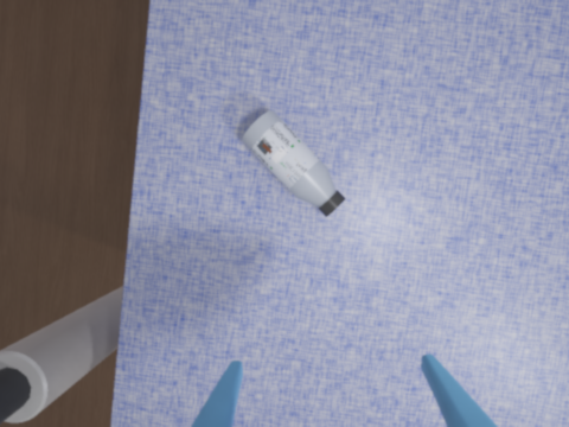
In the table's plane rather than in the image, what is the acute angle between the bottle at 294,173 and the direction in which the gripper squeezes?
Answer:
48°
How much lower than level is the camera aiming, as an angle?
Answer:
83°
